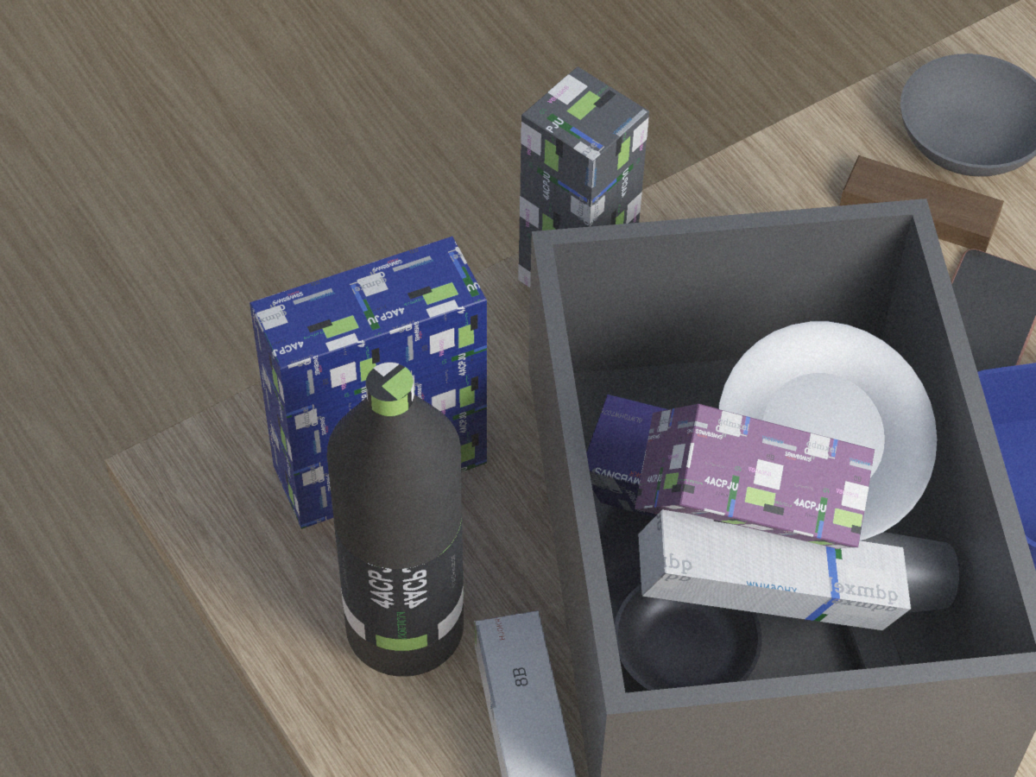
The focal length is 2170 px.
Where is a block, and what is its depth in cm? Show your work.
Location: (945, 200)
Opposite edges: (846, 180), (995, 227)
Apparent span = √((995 − 846)² + (227 − 180)²) = 156 px
True span ≈ 12.9 cm
Distance from the camera = focal length × true span ÷ apparent span = 2170 × 12.9 ÷ 156 = 179.4 cm
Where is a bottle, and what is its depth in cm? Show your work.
Location: (398, 527)
Opposite edges: (334, 521), (461, 518)
Apparent span = √((461 − 334)² + (521 − 518)²) = 127 px
True span ≈ 8.5 cm
Distance from the camera = focal length × true span ÷ apparent span = 2170 × 8.5 ÷ 127 = 145.2 cm
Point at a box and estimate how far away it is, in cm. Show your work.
Location: (755, 475)
Opposite edges: (645, 452), (867, 495)
Apparent span = √((867 − 645)² + (495 − 452)²) = 226 px
True span ≈ 15.3 cm
Distance from the camera = focal length × true span ÷ apparent span = 2170 × 15.3 ÷ 226 = 146.9 cm
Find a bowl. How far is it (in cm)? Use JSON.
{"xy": [685, 642], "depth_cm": 160.3}
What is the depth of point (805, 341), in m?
1.571
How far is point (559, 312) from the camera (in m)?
1.573
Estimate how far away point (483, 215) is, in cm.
297.7
